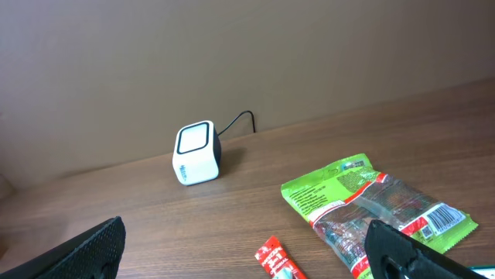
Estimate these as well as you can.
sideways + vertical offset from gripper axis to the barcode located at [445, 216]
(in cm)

20.4 cm right / 10.6 cm down.

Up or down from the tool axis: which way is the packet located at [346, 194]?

Down.

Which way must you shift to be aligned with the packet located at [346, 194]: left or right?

Right.

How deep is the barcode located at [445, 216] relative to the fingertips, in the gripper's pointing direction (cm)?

Roughly 12.8 cm.

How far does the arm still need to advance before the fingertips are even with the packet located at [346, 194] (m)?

Roughly 0.188 m.

